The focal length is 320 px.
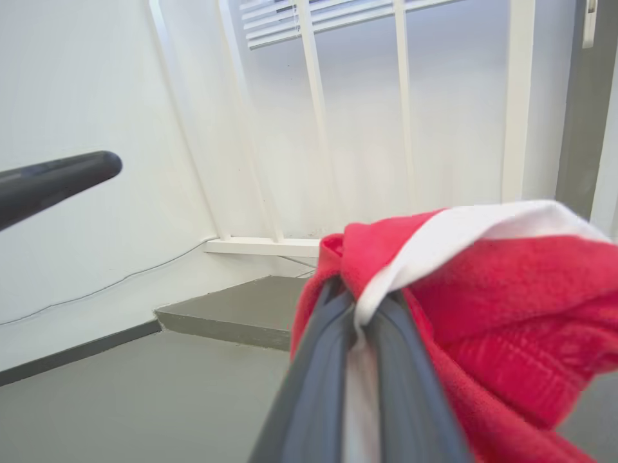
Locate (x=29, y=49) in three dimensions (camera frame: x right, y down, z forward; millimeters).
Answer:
(-633, -413, 754)

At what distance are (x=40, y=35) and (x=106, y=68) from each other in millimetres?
137

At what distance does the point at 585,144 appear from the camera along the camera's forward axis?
25.43 inches

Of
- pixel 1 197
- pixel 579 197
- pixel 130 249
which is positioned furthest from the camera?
pixel 130 249

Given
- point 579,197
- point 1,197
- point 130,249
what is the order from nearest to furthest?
point 1,197 < point 579,197 < point 130,249

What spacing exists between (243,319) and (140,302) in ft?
1.184

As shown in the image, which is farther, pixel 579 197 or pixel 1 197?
pixel 579 197

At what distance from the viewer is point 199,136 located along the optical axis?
92.3 cm

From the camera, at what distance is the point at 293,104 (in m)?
0.844

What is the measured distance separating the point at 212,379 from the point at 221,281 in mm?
344

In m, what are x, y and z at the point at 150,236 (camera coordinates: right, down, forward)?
(-0.465, 0.016, 0.996)

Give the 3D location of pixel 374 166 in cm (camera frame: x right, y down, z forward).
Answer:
(17.3, -17.1, 81.6)

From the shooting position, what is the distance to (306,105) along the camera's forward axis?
32.68 inches

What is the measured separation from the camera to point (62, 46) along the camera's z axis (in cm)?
76.8

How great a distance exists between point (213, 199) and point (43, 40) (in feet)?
1.697

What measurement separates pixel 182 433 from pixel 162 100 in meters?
0.817

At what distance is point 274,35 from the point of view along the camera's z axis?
0.762 m

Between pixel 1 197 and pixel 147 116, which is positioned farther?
pixel 147 116

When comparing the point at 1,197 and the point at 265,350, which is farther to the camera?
the point at 265,350

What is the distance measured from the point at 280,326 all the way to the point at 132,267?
0.494 metres

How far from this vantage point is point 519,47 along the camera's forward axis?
475mm

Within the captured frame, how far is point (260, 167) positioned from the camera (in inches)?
33.40

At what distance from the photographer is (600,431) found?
0.294m
